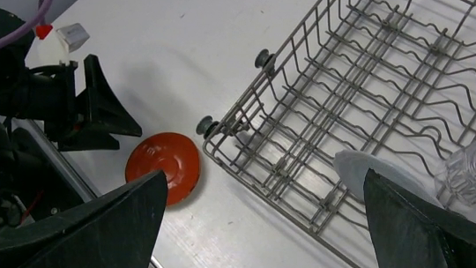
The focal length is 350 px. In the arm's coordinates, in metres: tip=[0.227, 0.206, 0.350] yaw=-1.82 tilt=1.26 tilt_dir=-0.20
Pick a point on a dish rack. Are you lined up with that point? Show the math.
Dish rack: at (419, 58)
Spot straight below the gripper: (314, 240)
Gap right in the picture ≈ 0.165 m
Gap up in the picture ≈ 0.262 m
Picture right, in the arm's axes = (cos(yaw), sin(yaw)) = (cos(-1.82), sin(-1.82)) = (-0.247, -0.969)
Picture up, in the arm's axes = (-sin(yaw), cos(yaw)) = (0.969, -0.247)
Move = gap right × picture right + gap up × picture up = 0.165 × (-0.247, -0.969) + 0.262 × (0.969, -0.247) = (0.213, -0.225) m
Goal = tip + move = (0.227, 0.206) + (0.213, -0.225) = (0.440, -0.019) m
Length of the move = √(0.213² + (-0.225)²) = 0.310 m
Lined up (within 0.02 m)? 0.310 ≥ 0.02, so no
